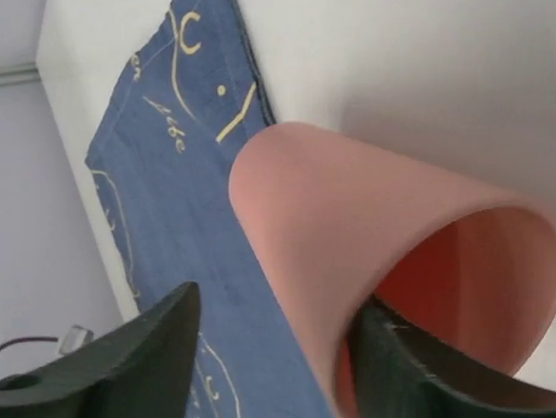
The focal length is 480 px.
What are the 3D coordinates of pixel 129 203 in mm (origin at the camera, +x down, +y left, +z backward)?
(-7, 192, -617)

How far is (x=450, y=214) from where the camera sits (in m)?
0.12

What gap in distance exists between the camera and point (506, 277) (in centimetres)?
15.9

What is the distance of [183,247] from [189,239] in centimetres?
2.7

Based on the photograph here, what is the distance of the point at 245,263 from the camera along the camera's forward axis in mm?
368

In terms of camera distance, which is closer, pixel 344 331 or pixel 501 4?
pixel 344 331

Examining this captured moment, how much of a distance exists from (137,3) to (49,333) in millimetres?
749

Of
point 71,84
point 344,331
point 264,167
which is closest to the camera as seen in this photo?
point 344,331

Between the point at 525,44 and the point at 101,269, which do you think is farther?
the point at 101,269

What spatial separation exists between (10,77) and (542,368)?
1.02m

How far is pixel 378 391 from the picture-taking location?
99 millimetres

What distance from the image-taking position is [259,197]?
0.598ft

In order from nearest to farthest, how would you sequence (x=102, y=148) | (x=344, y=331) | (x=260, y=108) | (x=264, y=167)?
1. (x=344, y=331)
2. (x=264, y=167)
3. (x=260, y=108)
4. (x=102, y=148)

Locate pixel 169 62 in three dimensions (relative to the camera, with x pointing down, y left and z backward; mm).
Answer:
(-110, 82, -363)

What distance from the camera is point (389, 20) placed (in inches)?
7.67

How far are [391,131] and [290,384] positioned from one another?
0.23 meters

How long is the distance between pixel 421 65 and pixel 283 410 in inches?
12.05

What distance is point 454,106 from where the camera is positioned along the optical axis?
0.18 metres

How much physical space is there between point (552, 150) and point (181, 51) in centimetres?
26.3

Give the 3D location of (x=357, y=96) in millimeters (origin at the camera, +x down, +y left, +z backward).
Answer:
(-52, -37, -222)

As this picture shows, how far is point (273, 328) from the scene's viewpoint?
14.15 inches

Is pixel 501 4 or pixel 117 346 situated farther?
pixel 501 4

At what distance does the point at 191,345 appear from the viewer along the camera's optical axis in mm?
130
